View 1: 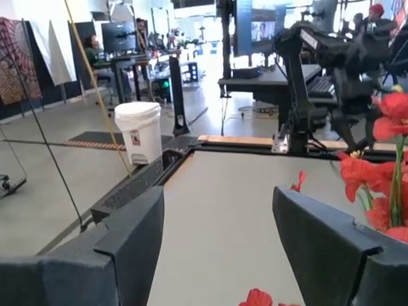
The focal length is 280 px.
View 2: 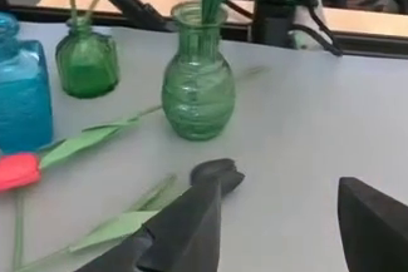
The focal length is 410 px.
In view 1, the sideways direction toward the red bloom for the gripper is right.
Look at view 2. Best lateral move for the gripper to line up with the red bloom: left.
